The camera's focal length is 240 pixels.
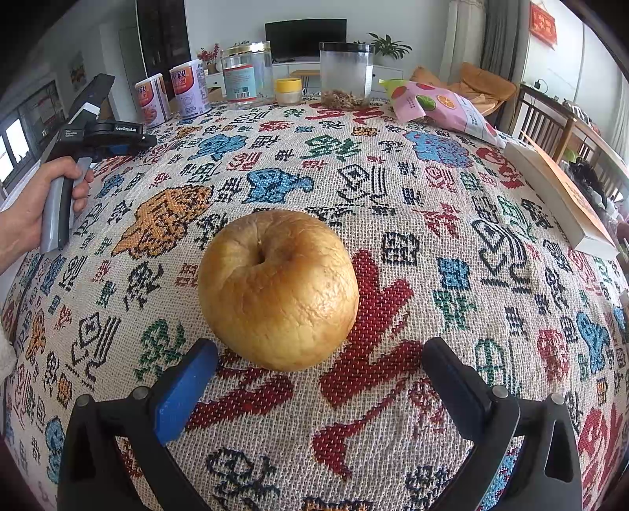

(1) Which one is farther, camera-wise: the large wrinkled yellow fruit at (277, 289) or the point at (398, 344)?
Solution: The point at (398, 344)
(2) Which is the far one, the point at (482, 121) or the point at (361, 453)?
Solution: The point at (482, 121)
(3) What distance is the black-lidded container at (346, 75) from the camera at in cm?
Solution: Around 27.9 cm
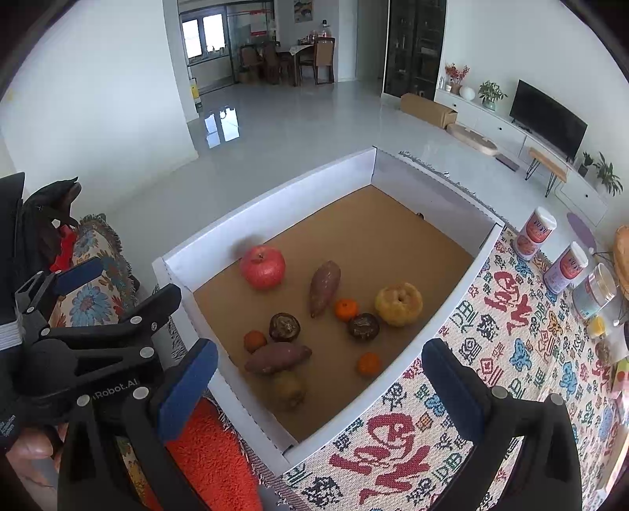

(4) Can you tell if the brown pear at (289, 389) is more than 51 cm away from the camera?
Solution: Nope
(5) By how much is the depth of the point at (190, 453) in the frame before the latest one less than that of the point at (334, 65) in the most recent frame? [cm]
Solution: 289.0 cm
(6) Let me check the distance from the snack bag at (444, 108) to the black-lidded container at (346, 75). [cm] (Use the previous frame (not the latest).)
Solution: Around 15.5 cm
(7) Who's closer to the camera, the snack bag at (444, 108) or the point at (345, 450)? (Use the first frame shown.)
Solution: The point at (345, 450)
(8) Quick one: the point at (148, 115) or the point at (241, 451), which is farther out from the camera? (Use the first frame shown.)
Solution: The point at (148, 115)
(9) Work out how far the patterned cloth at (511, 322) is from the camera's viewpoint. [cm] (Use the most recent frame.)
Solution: Around 33.0 cm
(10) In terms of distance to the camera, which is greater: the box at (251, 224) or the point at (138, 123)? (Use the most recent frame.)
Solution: The point at (138, 123)
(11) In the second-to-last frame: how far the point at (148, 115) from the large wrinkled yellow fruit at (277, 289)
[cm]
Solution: Around 55.0 cm
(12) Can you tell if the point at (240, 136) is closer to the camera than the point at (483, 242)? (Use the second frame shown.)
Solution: Nope
